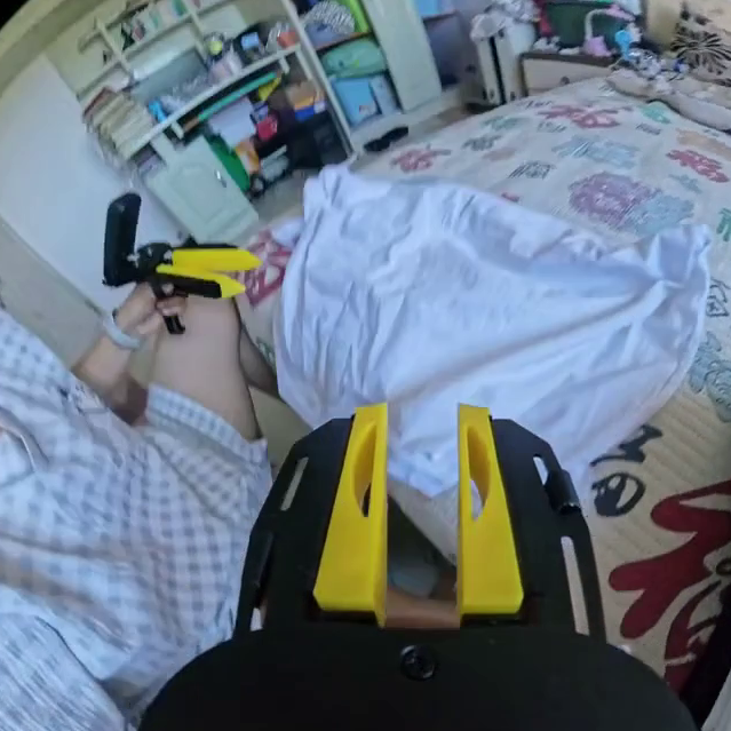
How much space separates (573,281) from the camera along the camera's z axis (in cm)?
27.5

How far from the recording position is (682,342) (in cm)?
19.9

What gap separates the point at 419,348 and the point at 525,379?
0.106m

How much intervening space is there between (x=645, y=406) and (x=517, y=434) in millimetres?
194

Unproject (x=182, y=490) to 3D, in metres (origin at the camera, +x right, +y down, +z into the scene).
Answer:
(-0.221, 0.136, 0.334)

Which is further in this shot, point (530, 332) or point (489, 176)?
point (489, 176)

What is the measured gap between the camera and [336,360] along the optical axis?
0.357 m

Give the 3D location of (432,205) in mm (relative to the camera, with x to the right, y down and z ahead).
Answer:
(81, -213, 396)

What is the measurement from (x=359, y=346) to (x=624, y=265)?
276 mm

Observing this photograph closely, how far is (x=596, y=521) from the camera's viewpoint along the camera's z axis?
6.63 inches

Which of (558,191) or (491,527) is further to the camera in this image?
(558,191)

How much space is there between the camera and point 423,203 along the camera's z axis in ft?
1.321

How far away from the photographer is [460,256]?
36.1 centimetres

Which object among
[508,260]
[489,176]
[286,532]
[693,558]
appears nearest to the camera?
[286,532]

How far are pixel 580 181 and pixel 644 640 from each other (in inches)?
21.55

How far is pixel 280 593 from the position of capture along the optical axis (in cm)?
5.7

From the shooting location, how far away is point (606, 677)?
0.025m

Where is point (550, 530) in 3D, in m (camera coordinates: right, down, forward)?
(0.043, 0.038, 0.060)

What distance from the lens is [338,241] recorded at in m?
0.468

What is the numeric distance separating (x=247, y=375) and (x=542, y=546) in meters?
0.623

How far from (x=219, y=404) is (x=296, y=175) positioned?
2.249 metres

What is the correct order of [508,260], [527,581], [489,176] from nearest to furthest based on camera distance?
1. [527,581]
2. [508,260]
3. [489,176]

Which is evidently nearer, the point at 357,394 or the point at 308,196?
the point at 357,394
